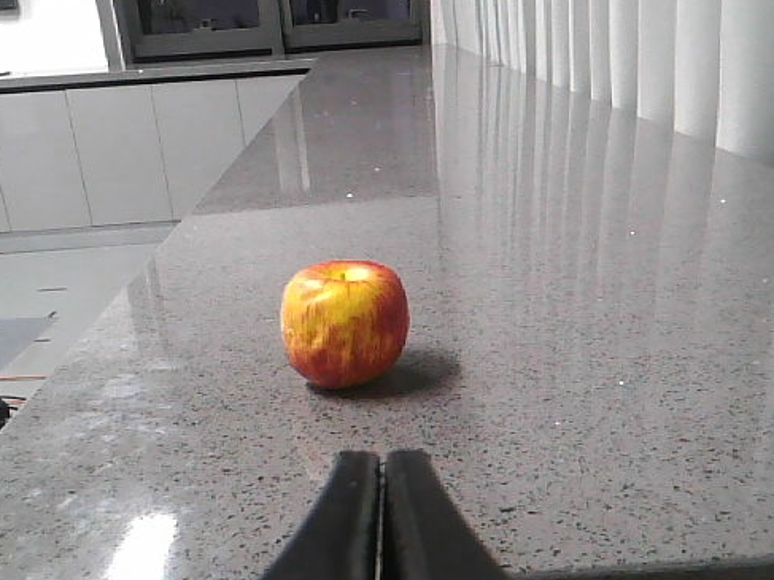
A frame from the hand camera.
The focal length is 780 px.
[request] Ignore everything else; how wide is the apple near column 344, row 305? Answer in centimeters. Round it. Digits only.
[reply] 7
[request] In this picture, how far from the camera is the apple near column 344, row 305? Answer in centimeters. Round it. Digits only.
[reply] 41
